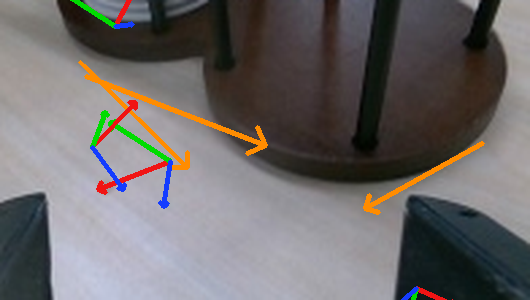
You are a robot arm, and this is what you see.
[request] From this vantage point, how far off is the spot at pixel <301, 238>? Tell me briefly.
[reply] Maybe 0.186 m.
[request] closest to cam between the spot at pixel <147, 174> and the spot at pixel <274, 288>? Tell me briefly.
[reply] That would be the spot at pixel <274, 288>.
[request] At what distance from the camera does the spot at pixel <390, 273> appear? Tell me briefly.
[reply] Maybe 0.177 m.
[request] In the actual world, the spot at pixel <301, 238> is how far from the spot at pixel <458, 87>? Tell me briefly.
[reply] It's about 0.077 m.
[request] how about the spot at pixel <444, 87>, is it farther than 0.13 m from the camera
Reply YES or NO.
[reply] YES.
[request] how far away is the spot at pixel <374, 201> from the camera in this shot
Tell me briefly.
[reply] It's about 0.195 m away.
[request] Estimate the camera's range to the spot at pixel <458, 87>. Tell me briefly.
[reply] 0.214 m from the camera.
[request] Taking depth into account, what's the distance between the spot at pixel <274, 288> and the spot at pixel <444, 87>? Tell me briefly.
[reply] Close to 0.093 m.
